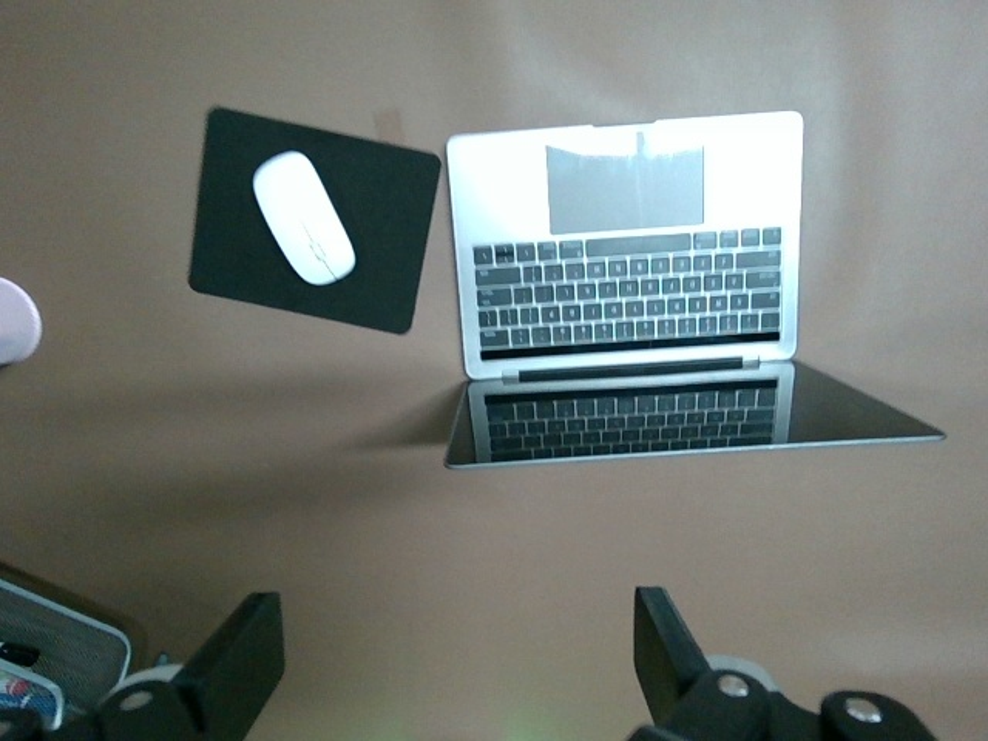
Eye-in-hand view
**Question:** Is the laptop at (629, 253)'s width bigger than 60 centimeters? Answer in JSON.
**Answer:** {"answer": false}

